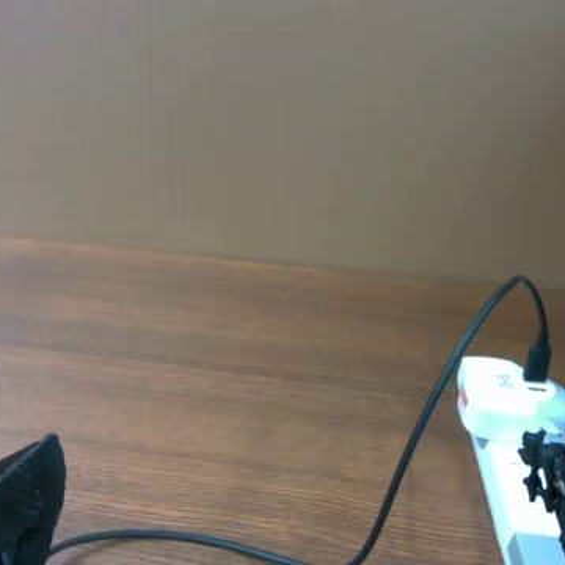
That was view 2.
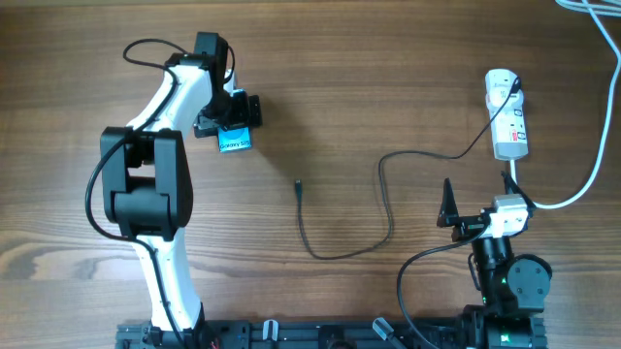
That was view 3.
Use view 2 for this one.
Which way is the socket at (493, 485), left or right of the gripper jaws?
Right.
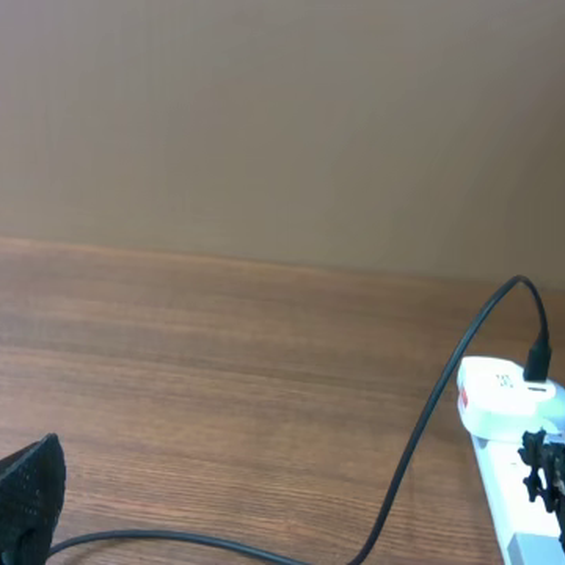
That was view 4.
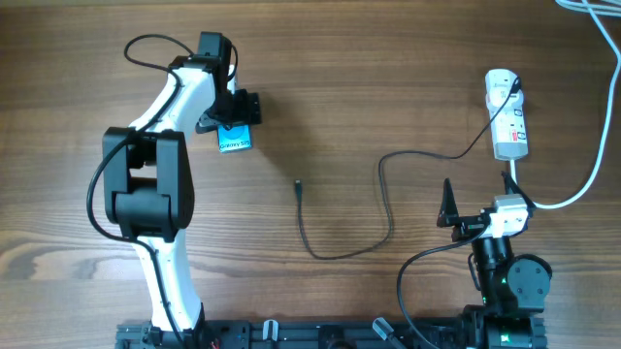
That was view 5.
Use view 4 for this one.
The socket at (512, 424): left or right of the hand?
Right.
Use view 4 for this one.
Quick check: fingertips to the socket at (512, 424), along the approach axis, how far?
19.1 centimeters.
